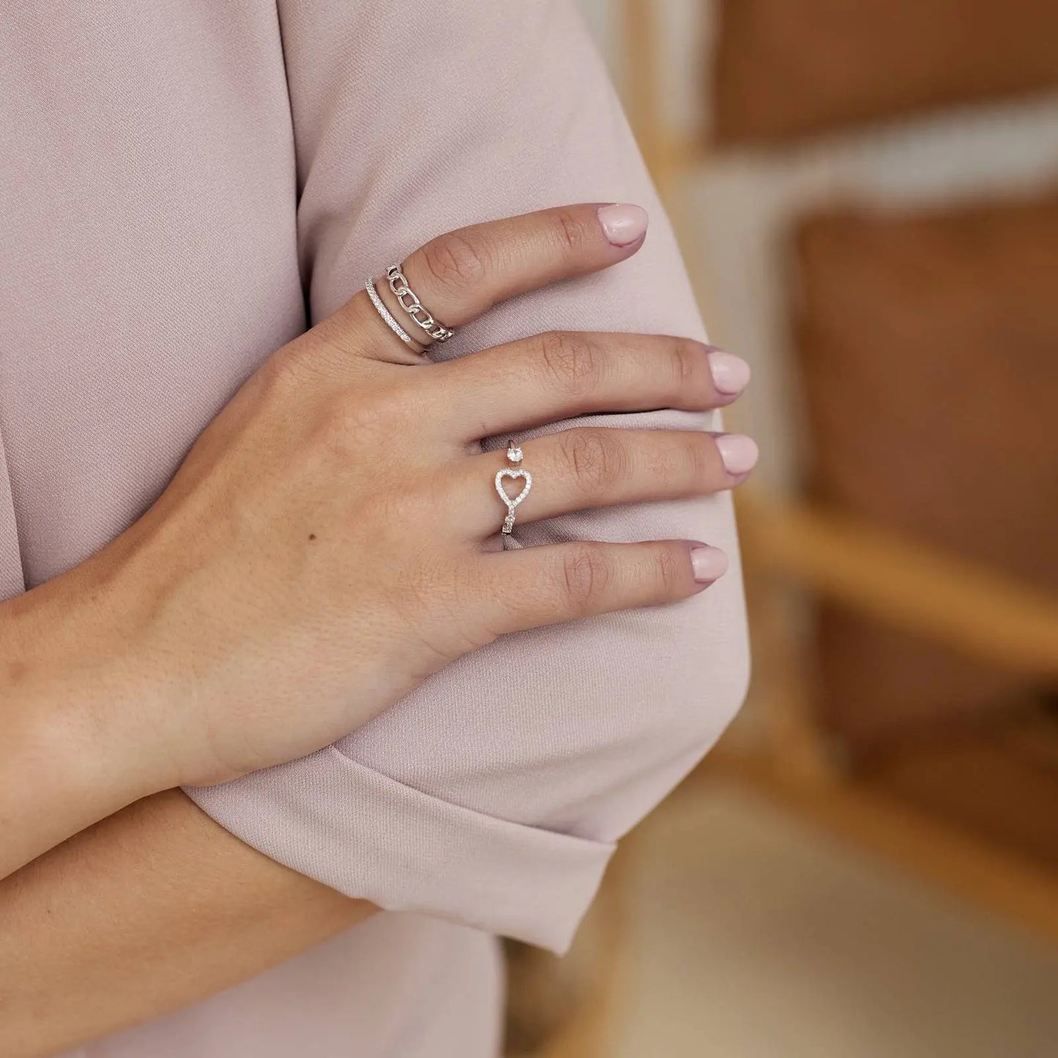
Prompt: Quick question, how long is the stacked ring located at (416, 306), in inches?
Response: around 0.8 in

